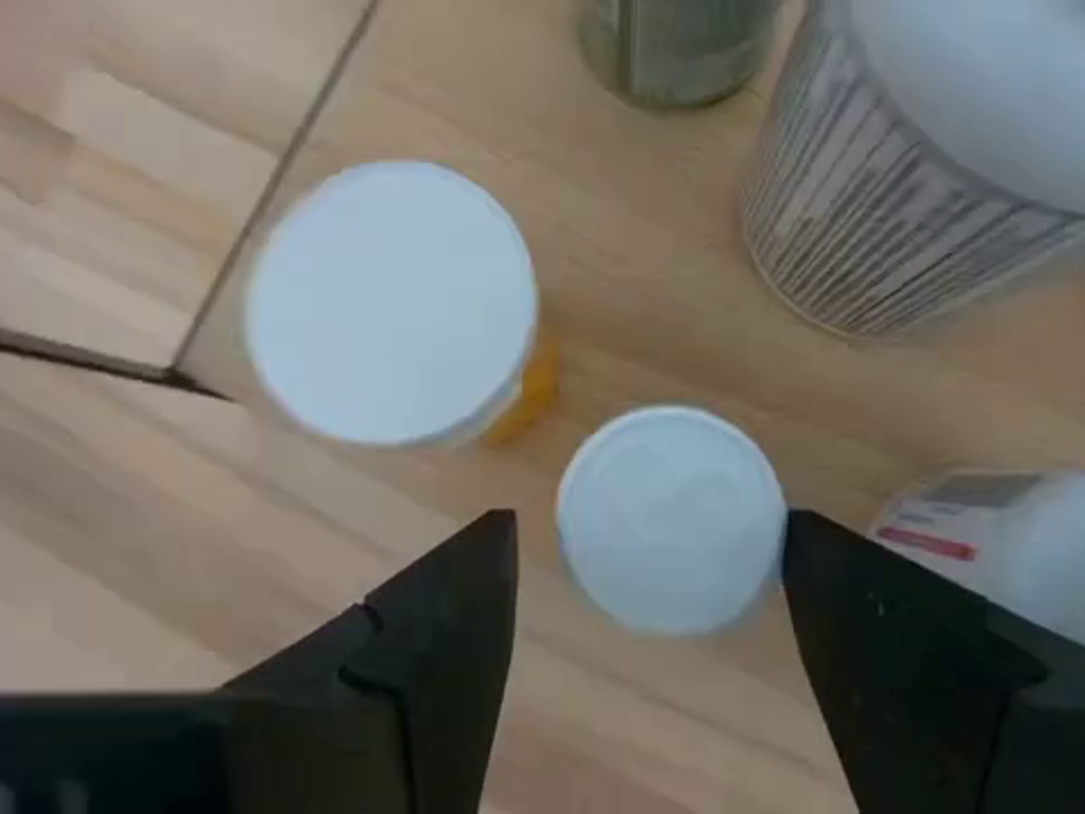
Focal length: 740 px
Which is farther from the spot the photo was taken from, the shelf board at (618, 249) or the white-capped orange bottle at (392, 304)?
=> The shelf board.
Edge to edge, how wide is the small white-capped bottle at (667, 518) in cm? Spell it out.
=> Three centimetres.
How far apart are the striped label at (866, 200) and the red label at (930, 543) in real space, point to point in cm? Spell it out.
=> Six centimetres.
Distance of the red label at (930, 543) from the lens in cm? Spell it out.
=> Thirteen centimetres.
